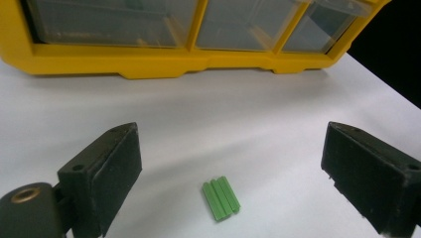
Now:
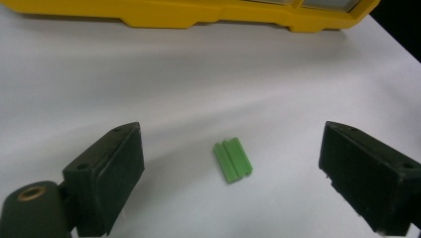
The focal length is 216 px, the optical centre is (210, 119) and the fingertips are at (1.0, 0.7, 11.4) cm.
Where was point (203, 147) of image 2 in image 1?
[192, 187]
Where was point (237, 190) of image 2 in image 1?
[226, 229]
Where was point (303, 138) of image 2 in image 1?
[291, 173]
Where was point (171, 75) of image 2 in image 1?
[163, 120]
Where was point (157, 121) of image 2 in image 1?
[149, 164]
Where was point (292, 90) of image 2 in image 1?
[278, 127]
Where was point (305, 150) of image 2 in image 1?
[293, 185]
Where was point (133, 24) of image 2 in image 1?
[129, 76]
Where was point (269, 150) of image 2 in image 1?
[257, 187]
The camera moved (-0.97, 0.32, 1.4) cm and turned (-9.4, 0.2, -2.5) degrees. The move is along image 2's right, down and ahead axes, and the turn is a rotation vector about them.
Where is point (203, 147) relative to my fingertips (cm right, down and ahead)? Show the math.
In image 1: (192, 187)
Lens distortion: small
Corrected for the turn = (192, 187) rotated by (9.4, -0.2, 2.5) degrees = (190, 149)
Parallax in x = 190 - 203 = -13 px
Pixels from centre = 190 - 210 = -20 px
Depth = (focal length * move right - pixels from centre * move ahead) / parallax = (216 * (-0.97) - (-20) * 1.4) / (-13) = (-209.52 - (-28)) / (-13) = -181.52 / (-13) = 14.0 cm
Right of the camera = (x - centre x) * depth / focal length = (203 - 210) * 14.0 / 216 = -0.5 cm
Down from the camera = (y - centre y) * depth / focal length = (147 - 119) * 14.0 / 216 = 1.8 cm
From the fingertips = (right, down, depth) - fingertips = (-0.5, 1.8, 14.0) - (1.0, 0.7, 11.4) = (-1.5, 1.1, 2.6) cm
Between the fingers? no
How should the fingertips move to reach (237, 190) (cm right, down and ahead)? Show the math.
In image 1: (226, 229)
Lens distortion: small
Corrected for the turn = (226, 229) rotated by (9.4, -0.2, 2.5) degrees = (220, 188)
Parallax in x = 220 - 237 = -17 px
Pixels from centre = 220 - 210 = 10 px
Depth = (focal length * move right - pixels from centre * move ahead) / parallax = (216 * (-0.97) - 10 * 1.4) / (-17) = (-209.52 - 14) / (-17) = -223.52 / (-17) = 13.1 cm
Right of the camera = (x - centre x) * depth / focal length = (237 - 210) * 13.1 / 216 = 1.6 cm
Down from the camera = (y - centre y) * depth / focal length = (190 - 119) * 13.1 / 216 = 4.3 cm
From the fingertips = (right, down, depth) - fingertips = (1.6, 4.3, 13.1) - (1.0, 0.7, 11.4) = (0.6, 3.6, 1.7) cm
Between the fingers? no
